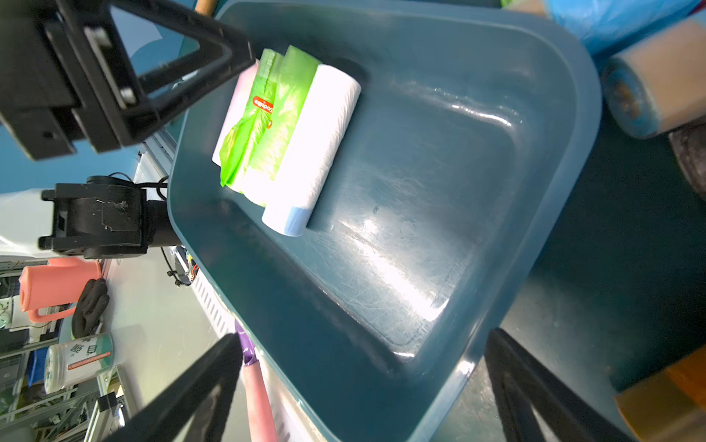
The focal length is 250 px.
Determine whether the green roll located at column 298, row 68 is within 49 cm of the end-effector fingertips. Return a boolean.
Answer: True
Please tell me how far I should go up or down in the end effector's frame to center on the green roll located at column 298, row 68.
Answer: 9.6 cm up
